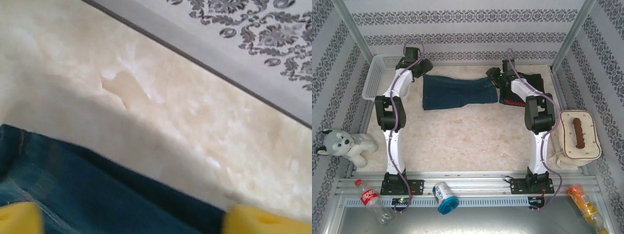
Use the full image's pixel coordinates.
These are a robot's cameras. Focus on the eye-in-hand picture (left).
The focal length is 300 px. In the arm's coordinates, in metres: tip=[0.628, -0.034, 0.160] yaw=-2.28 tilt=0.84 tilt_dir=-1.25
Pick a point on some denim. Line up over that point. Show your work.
Denim: at (121, 229)
Going straight down, the gripper lands at: (37, 197)
Error right in the image ≈ 0.066 m
Error up in the image ≈ -0.024 m
Image right, in the arm's axes = (cos(yaw), sin(yaw)) = (cos(-2.28), sin(-2.28)) = (-0.651, -0.759)
Image up, in the arm's axes = (-sin(yaw), cos(yaw)) = (0.759, -0.651)
Move = error right × image right + error up × image up = 0.066 × (-0.651, -0.759) + (-0.024) × (0.759, -0.651) = (-0.061, -0.034) m
Target = tip + move = (0.628, -0.034) + (-0.061, -0.034) = (0.567, -0.068) m
Length of the move = √((-0.061)² + (-0.034)²) = 0.070 m
Already lined up (within 0.02 m)? 0.070 ≥ 0.02, so no
